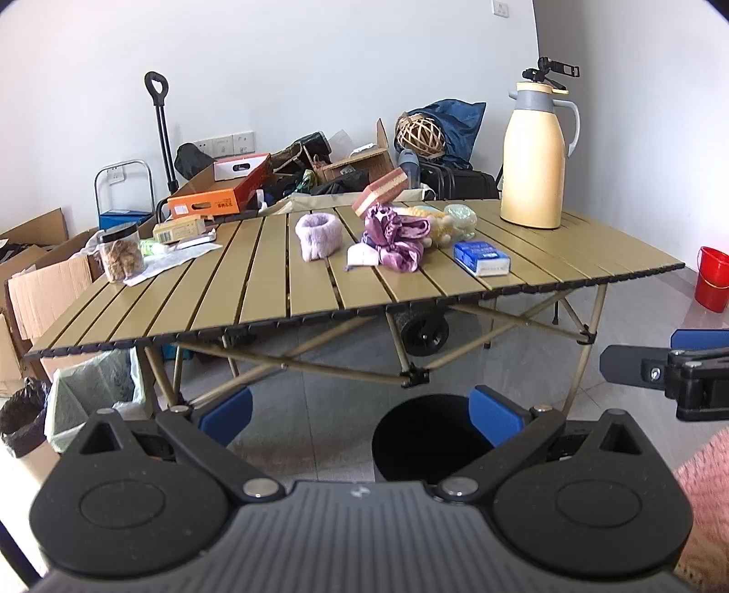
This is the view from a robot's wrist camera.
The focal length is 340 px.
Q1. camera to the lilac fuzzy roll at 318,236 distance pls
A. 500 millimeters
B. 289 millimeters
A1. A.

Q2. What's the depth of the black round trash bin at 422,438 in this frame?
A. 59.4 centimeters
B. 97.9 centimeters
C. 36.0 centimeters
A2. A.

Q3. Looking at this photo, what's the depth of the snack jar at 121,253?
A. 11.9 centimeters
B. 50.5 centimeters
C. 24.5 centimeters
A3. B.

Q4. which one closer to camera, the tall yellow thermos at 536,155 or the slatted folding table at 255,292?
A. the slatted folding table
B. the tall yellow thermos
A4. A.

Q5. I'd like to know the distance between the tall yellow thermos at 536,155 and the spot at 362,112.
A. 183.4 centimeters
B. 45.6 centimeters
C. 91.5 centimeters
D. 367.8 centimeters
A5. C.

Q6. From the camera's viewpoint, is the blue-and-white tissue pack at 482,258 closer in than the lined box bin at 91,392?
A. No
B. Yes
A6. B.

